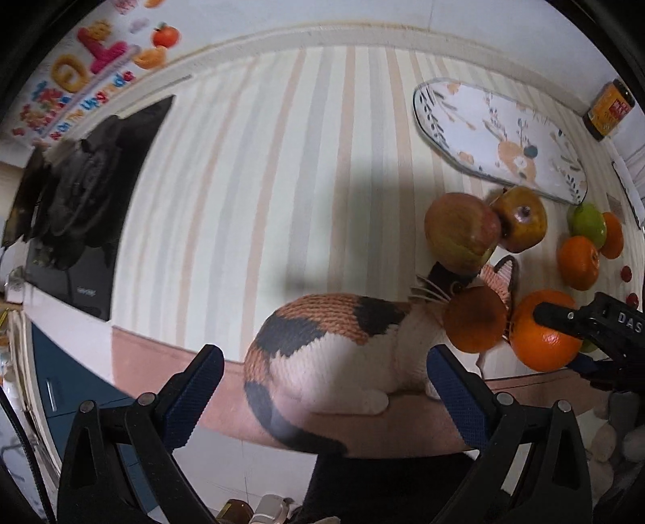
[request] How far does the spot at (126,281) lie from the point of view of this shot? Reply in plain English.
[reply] I'd say 25.0cm.
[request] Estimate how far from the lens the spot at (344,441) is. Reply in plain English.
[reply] That's 19.5cm.
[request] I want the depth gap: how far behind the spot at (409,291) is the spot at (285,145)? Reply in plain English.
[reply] Close to 3.9cm.
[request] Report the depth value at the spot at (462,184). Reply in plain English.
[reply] Its depth is about 22.0cm.
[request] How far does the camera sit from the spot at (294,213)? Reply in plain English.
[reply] Depth: 23.5cm.
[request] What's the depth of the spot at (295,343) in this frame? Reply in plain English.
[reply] 21.5cm or so.
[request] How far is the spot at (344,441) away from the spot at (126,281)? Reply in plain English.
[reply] Approximately 32.2cm.
